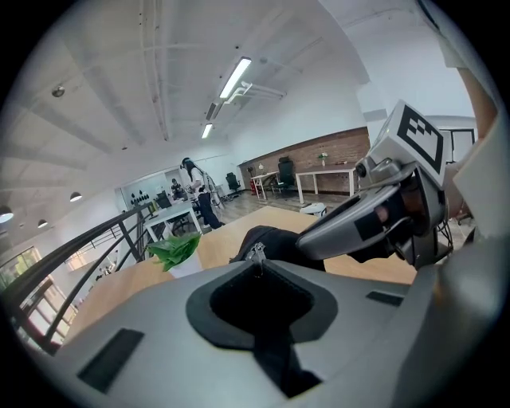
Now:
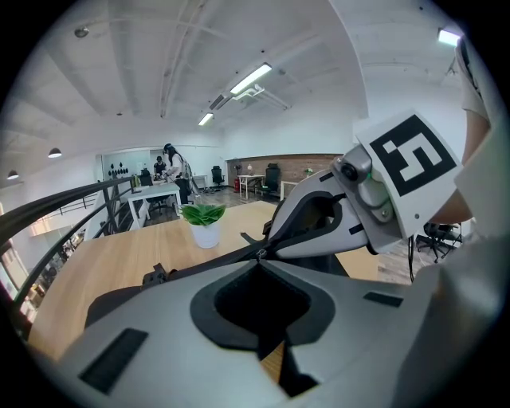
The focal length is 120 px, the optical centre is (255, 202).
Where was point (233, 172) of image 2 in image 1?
[247, 175]
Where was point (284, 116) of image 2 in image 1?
[283, 105]
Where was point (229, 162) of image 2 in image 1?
[240, 167]
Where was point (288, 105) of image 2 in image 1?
[283, 93]
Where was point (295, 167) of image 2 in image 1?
[307, 155]
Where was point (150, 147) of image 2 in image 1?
[163, 170]
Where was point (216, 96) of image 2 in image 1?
[209, 106]
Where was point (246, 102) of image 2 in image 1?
[240, 102]
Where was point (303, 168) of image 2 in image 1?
[316, 154]
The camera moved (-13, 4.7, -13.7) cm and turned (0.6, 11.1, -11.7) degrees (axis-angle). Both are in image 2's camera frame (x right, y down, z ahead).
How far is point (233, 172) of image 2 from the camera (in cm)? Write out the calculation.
Same point in image 1: (247, 175)
Lens distortion: small
Without the rotation = (247, 175) rotated by (-0.6, -11.1, 11.7) degrees = (229, 172)
Disparity in x = 229 - 233 = -4 px, too small to triangulate
Depth ~ 553.5 cm
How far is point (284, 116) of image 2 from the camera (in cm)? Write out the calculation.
Same point in image 1: (283, 105)
Lens distortion: too large to triangulate
Depth ~ 298.1 cm
